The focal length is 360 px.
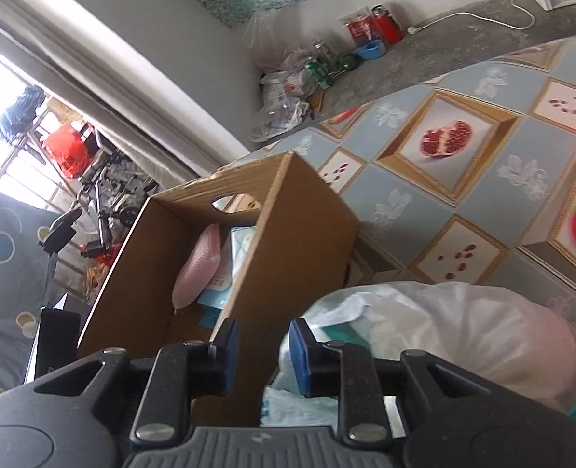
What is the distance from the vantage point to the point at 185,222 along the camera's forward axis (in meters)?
0.527

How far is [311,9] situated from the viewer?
1517mm

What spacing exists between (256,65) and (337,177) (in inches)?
62.58

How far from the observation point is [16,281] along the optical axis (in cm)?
190.8

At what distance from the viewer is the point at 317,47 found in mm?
1625

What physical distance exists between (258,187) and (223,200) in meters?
0.109

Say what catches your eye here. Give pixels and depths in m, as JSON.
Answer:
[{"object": "wall", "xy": [318, 25], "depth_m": 1.594}, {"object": "box", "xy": [300, 233], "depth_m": 0.321}, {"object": "white plastic bag", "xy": [426, 320], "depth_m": 0.198}]

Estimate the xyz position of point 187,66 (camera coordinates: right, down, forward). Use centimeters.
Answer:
(-44.3, -76.1, 147.5)

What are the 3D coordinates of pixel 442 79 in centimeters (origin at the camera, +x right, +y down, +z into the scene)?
(21.2, -20.9, 42.9)

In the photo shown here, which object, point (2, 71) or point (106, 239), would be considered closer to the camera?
point (106, 239)

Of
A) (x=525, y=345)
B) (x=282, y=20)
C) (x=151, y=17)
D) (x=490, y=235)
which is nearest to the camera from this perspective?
(x=525, y=345)

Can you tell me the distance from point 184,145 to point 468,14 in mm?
1481

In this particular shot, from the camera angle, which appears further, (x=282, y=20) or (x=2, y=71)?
(x=2, y=71)

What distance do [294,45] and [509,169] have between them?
5.429ft

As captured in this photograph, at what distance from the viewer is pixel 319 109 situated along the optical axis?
158.4 cm

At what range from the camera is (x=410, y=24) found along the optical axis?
1.456 m

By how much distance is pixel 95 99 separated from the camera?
4.706ft

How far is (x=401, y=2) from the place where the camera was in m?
1.372
